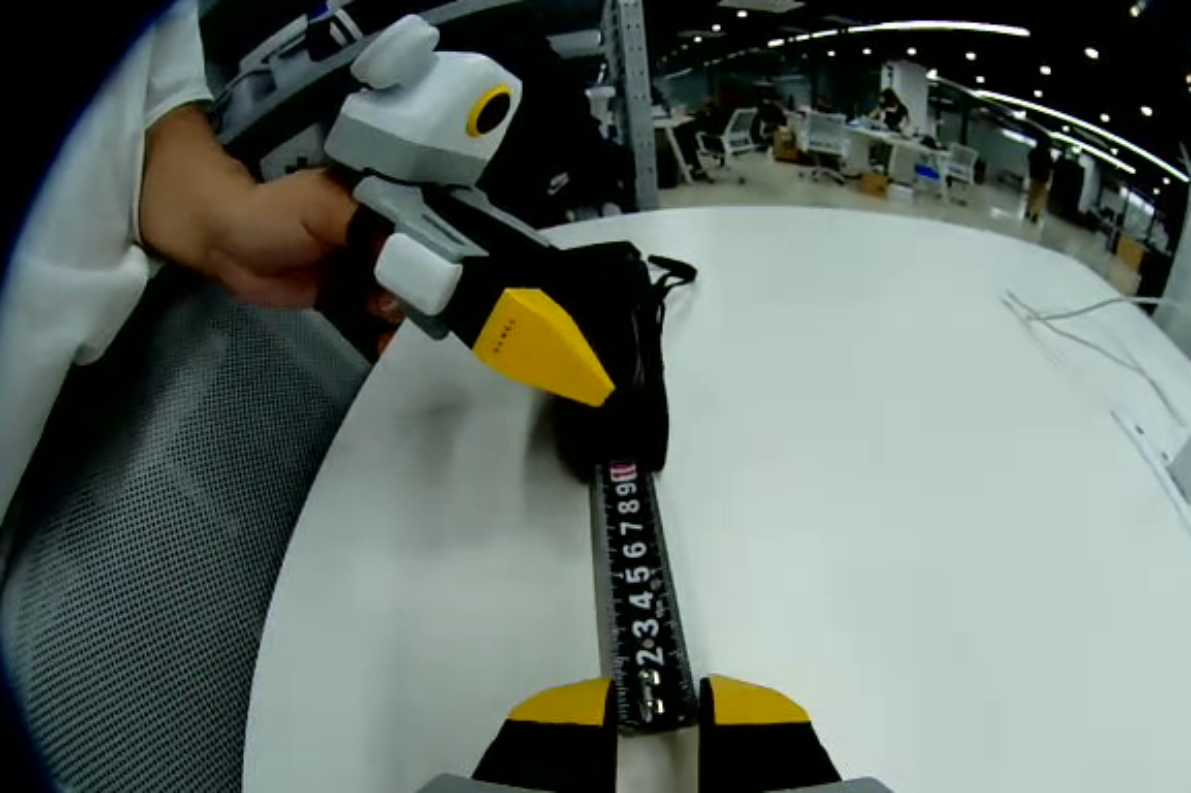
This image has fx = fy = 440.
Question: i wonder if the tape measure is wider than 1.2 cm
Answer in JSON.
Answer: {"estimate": true}

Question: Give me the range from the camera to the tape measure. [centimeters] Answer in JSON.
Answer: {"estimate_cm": 14.3}

